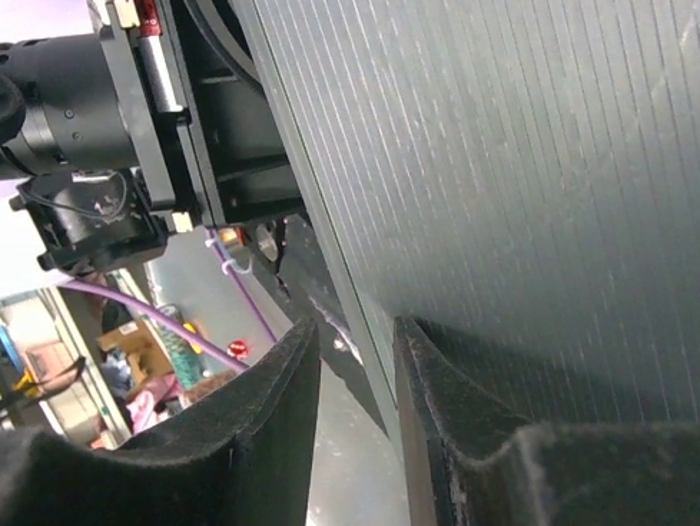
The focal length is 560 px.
depth of the spot at (556, 366)
Use cm.
10 cm
depth of the spot at (258, 156)
Use cm.
24 cm
depth of the spot at (141, 79)
Use cm.
21 cm
depth of the spot at (65, 231)
Use cm.
40 cm
